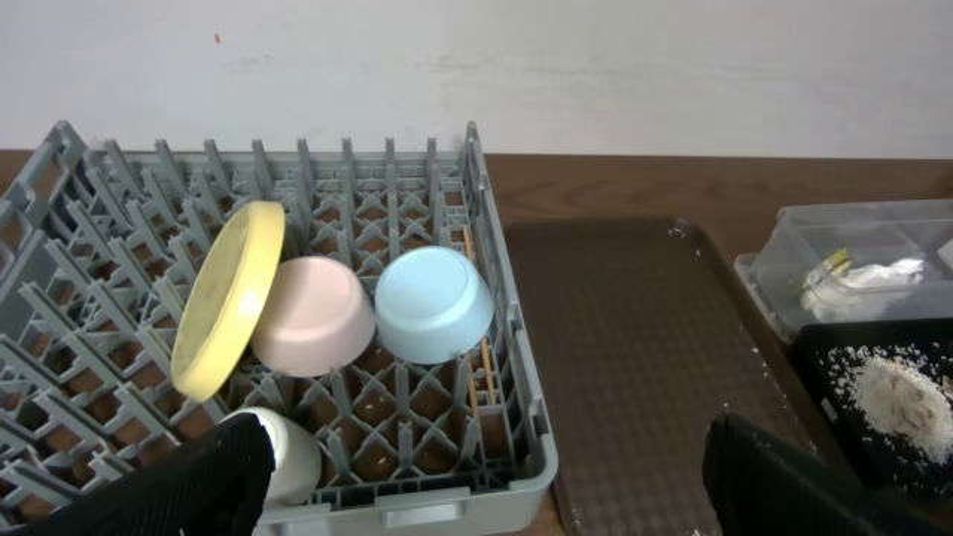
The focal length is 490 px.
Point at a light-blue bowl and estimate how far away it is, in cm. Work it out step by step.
Pixel: (432, 302)
Edges: (375, 311), (492, 298)
Size in the image = sqrt((492 - 375)^2 + (311 - 298)^2) = 118 px
Actual size: about 10.9 cm
Depth = focal length * actual size / size in the image = 490 * 10.9 / 118 = 45.3 cm
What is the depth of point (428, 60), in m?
0.64
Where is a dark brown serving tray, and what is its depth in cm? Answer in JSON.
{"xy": [641, 371], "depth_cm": 52.9}
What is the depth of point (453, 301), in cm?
43.5
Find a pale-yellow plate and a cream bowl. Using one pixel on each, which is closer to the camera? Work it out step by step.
Pale-yellow plate: at (227, 298), depth: about 35.8 cm
Cream bowl: at (311, 316), depth: about 42.3 cm
Depths: 35.8 < 42.3
Answer: pale-yellow plate
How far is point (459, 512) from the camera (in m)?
0.35
